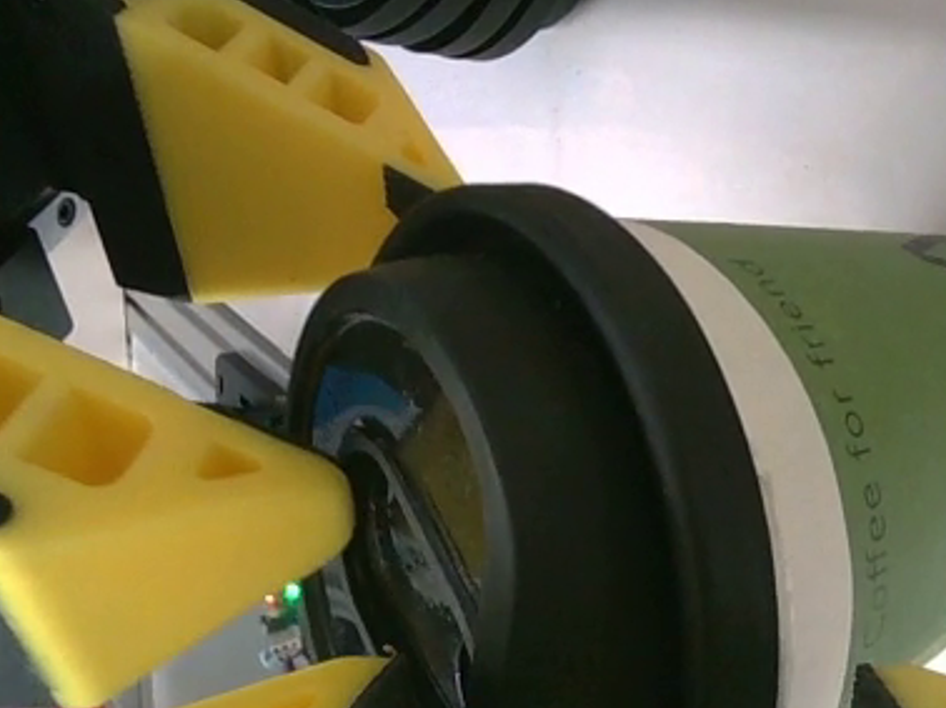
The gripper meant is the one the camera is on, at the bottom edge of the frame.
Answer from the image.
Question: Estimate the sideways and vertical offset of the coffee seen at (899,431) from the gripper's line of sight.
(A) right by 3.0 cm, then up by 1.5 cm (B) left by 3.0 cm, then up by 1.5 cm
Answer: (A)

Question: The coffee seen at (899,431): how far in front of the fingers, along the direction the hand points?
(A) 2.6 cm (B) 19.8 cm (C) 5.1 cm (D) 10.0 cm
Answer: (A)

